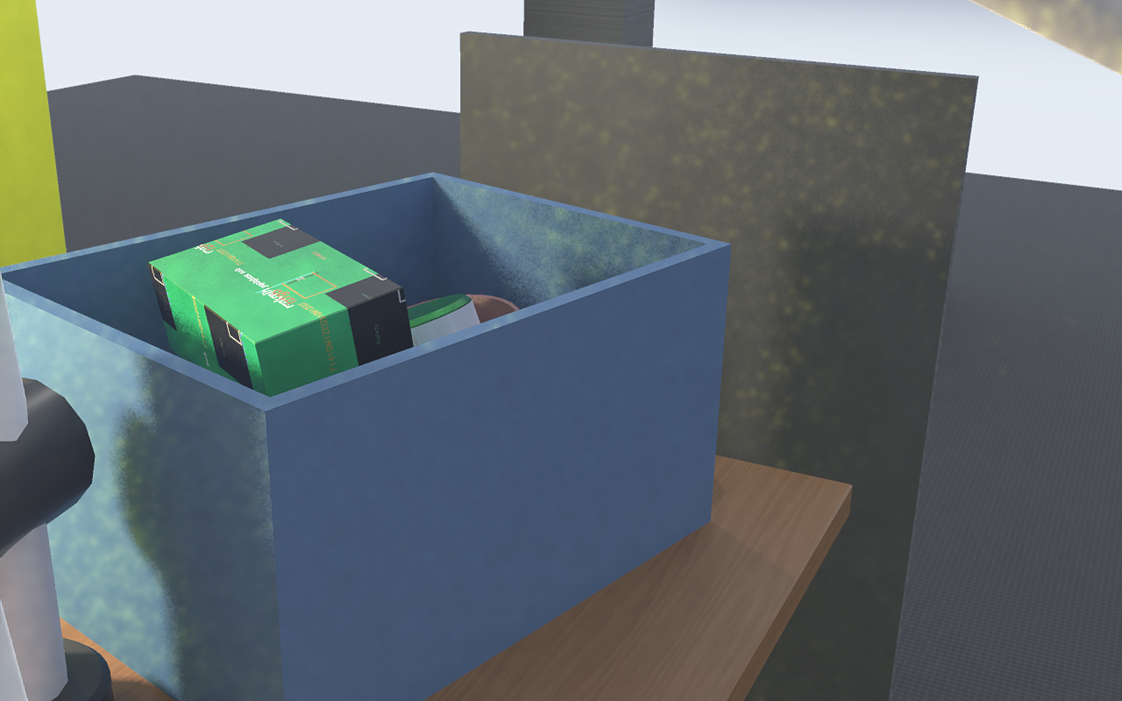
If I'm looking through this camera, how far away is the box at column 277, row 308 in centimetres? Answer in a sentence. The depth is 75.0 cm.
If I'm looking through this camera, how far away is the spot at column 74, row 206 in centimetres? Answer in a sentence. The depth is 430.6 cm.
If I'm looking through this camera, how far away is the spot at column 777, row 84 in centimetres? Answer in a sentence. The depth is 127.8 cm.
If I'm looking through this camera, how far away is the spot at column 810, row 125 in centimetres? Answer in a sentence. The depth is 127.7 cm.
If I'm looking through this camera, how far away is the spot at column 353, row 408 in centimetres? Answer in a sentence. The depth is 65.1 cm.
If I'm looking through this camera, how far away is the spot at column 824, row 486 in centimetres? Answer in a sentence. The depth is 102.9 cm.
